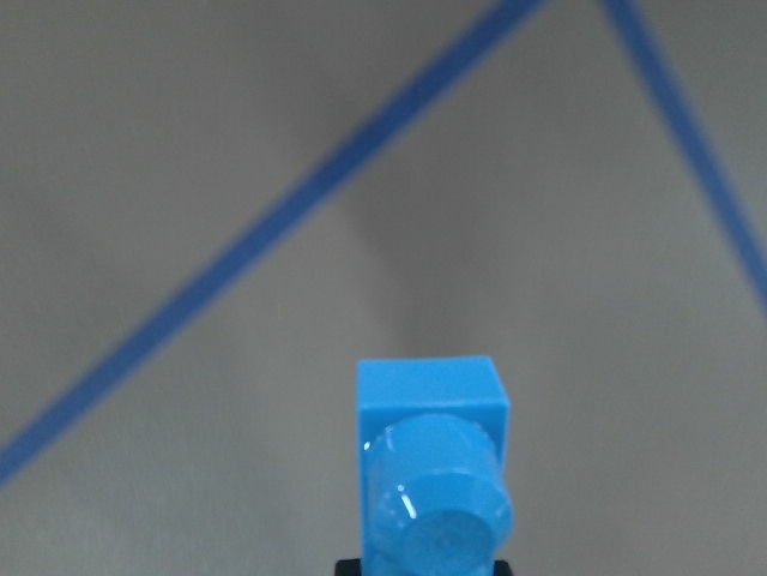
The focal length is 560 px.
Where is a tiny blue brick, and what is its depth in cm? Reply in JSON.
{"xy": [438, 515], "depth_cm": 11.4}
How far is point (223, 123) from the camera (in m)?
0.19
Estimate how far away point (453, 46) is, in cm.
19.6
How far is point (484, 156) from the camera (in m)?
0.20
